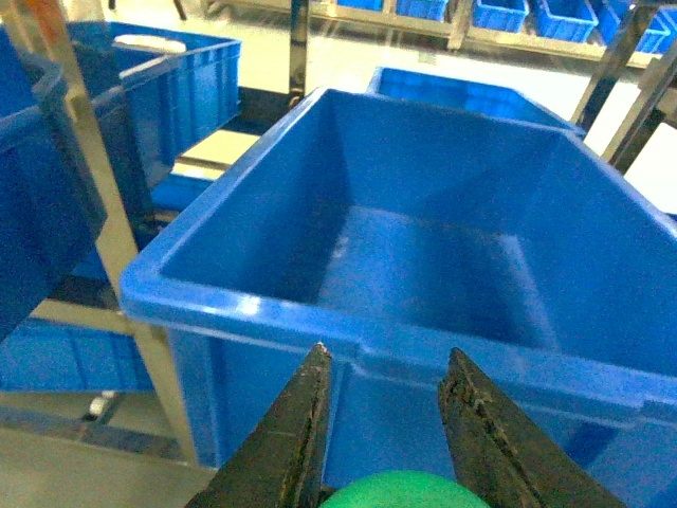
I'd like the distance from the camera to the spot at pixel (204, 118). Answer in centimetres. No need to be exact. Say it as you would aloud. Eighty-two centimetres
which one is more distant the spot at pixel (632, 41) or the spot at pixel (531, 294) The spot at pixel (632, 41)
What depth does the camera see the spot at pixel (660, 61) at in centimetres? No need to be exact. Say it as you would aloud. Eighty-four centimetres
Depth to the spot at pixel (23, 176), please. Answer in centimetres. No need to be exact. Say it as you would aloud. Thirty-five centimetres
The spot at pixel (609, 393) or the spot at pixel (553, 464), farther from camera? The spot at pixel (609, 393)
